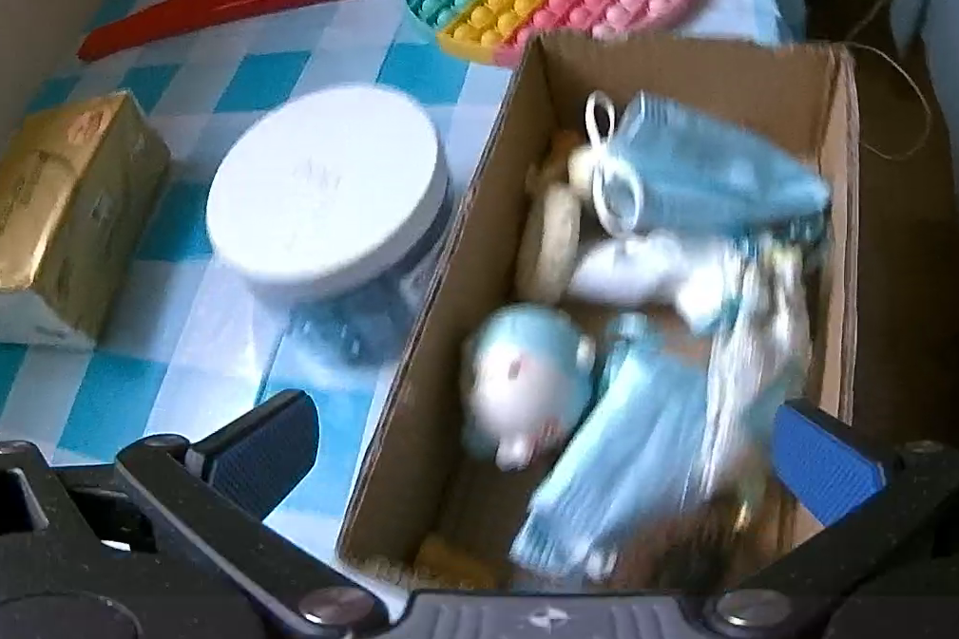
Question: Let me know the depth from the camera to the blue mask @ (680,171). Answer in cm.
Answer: Around 24.9 centimetres.

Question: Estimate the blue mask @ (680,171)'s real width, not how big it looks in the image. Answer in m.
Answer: The blue mask @ (680,171): about 0.042 metres.

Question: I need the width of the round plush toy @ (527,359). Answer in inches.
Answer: Something like 1.7 inches.

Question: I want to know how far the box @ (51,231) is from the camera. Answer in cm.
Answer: Roughly 28.2 centimetres.

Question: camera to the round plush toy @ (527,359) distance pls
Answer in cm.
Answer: 22.9 centimetres or so.

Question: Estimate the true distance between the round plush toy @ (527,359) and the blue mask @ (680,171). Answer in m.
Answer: Estimated: 0.085 metres.

